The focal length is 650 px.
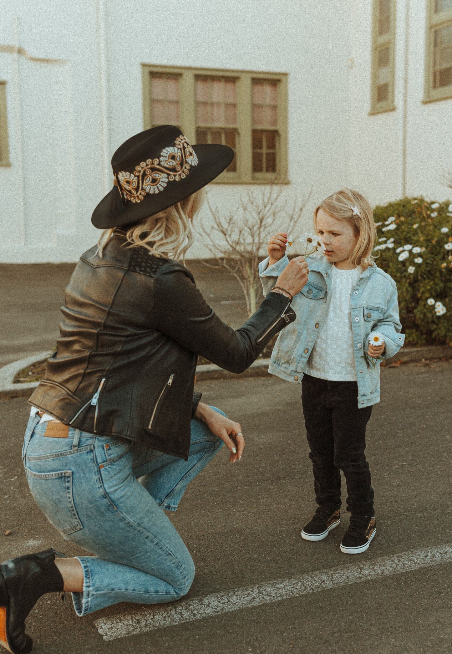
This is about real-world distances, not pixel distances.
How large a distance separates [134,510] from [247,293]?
5.90 m

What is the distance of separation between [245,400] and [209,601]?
9.60 feet

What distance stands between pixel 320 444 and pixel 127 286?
4.60 feet

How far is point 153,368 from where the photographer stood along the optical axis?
238 cm

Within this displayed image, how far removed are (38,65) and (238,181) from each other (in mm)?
4650

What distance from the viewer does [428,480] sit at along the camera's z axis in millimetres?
3877

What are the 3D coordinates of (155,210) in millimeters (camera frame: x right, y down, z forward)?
(-252, -418, 2322)

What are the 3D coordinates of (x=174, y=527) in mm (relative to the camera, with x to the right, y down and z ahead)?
(-209, 807, 2613)

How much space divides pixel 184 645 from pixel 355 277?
1770 mm

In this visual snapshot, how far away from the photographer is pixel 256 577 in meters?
2.90

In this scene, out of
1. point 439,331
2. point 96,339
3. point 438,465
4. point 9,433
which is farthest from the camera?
point 439,331

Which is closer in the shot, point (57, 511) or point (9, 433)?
point (57, 511)

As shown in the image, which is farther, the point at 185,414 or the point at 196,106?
the point at 196,106

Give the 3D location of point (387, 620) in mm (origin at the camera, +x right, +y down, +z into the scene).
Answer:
(634, 1151, 2547)

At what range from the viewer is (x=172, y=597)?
2.63 meters

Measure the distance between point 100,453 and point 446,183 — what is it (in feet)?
36.8

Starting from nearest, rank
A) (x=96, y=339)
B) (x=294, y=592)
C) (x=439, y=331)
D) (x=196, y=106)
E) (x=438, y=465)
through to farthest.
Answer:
(x=96, y=339) < (x=294, y=592) < (x=438, y=465) < (x=439, y=331) < (x=196, y=106)

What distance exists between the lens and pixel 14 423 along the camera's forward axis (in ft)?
16.6

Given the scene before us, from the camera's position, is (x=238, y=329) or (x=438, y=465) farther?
(x=438, y=465)

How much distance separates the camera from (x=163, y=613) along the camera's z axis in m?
2.65

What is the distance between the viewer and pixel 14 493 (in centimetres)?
385

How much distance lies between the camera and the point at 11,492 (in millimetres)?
3863

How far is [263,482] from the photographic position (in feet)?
12.9
